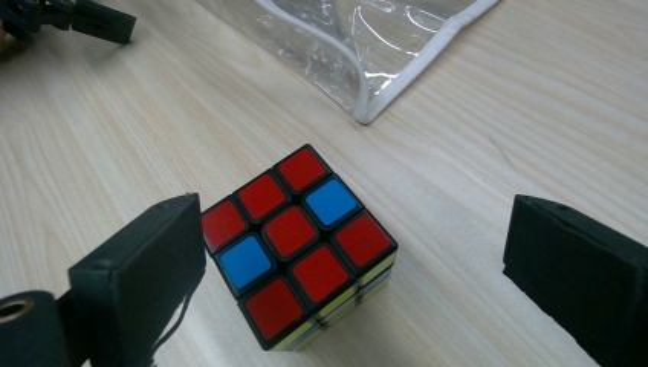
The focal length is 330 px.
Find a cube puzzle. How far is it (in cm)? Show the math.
Pixel: (303, 248)
Edges: (233, 292), (363, 206)
Span in pixels = √((363 - 233)² + (292 - 206)²) = 156 px
Actual span ≈ 5.4 cm
Distance = focal length × actual span / span in pixels = 330 × 5.4 / 156 = 11.4 cm
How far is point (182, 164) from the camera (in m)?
0.211
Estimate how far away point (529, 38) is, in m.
0.226
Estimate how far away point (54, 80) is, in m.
0.264
